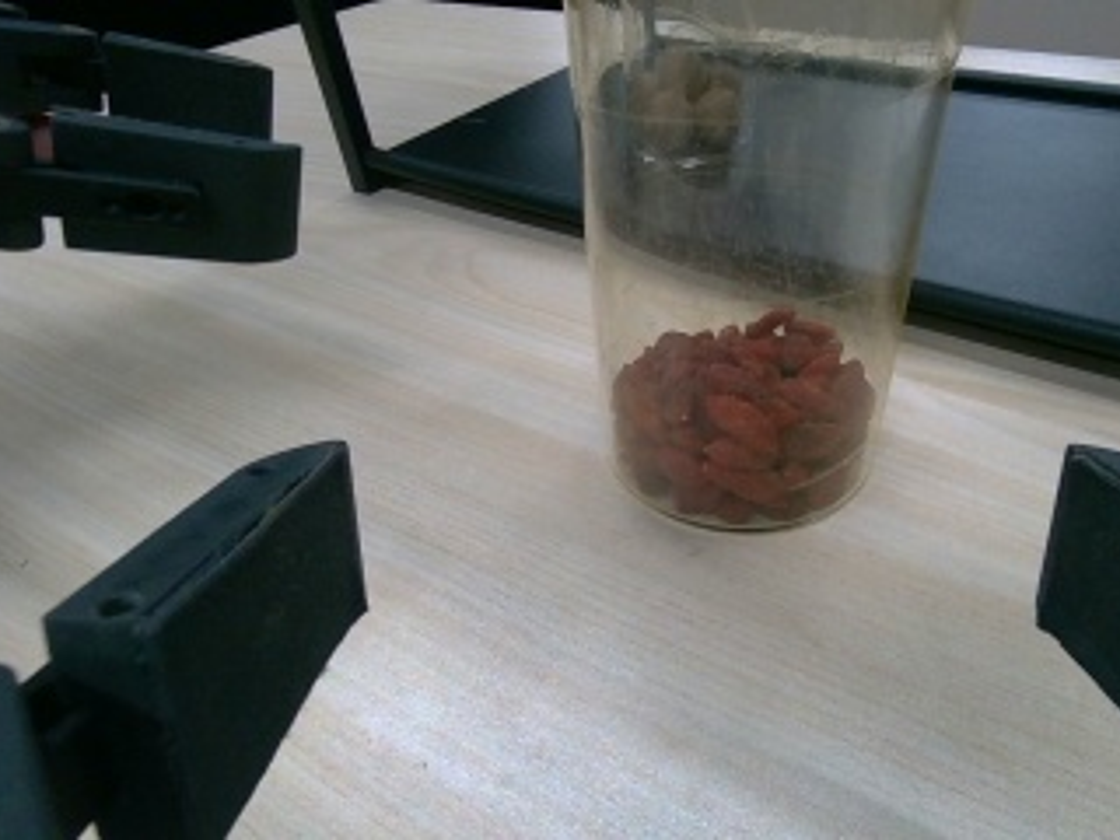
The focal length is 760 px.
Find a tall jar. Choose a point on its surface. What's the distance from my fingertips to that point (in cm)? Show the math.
Where the fingertips would meet: at (689, 465), depth ≈ 11.2 cm
Tall jar: at (761, 103), depth ≈ 11.4 cm
Ahead = object depth - fingertip depth = 11.4 - 11.2 = 0.2 cm
Right of the fingertips ≈ 1.1 cm
Down from the fingertips ≈ -5.4 cm
Distance = √(ahead² + right² + down²) = √(0.2² + 1.1² + (-5.4)²) = 5.5 cm
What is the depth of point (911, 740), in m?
0.128
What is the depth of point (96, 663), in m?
0.056
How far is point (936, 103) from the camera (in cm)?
12.5
